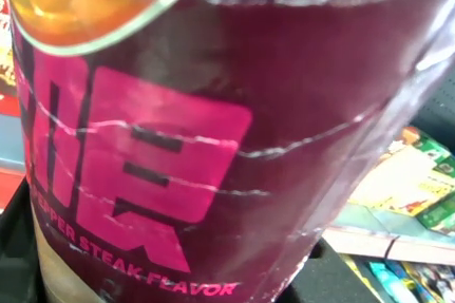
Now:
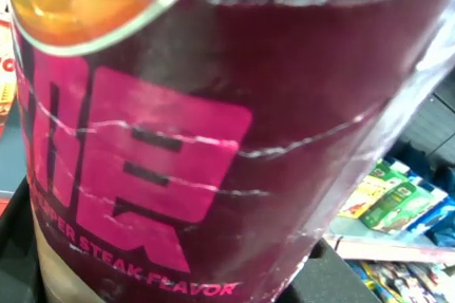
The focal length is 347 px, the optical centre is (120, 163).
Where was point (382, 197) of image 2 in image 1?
[446, 196]
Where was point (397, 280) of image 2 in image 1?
[439, 281]
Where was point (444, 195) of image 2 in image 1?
out of view
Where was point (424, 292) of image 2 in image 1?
out of view
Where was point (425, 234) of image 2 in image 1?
out of view
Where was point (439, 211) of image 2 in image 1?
out of view
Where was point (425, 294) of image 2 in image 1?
out of view
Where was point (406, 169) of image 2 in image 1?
out of view
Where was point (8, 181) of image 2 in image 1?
hidden
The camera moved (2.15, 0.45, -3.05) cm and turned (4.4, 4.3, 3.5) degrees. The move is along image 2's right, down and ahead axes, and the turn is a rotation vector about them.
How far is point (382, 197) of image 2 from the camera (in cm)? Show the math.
Same point in image 1: (446, 196)
Lens distortion: small
Corrected for the turn = (446, 196) rotated by (-4.4, -4.3, -3.5) degrees = (404, 202)
Shift in x = 404 − 382 = 22 px
Pixels from centre = 404 − 120 = 284 px
Depth = (focal length × move right − pixels from centre × move ahead) ÷ shift = (347 × 2.15 − 284 × (-3.05)) ÷ 22 = (746.05 − (-866.2)) ÷ 22 = 1612.25 ÷ 22 = 73.3 cm
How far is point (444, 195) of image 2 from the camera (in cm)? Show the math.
Same point in image 1: out of view, so can't triangulate
Depth by eye ≈ 78.0 cm
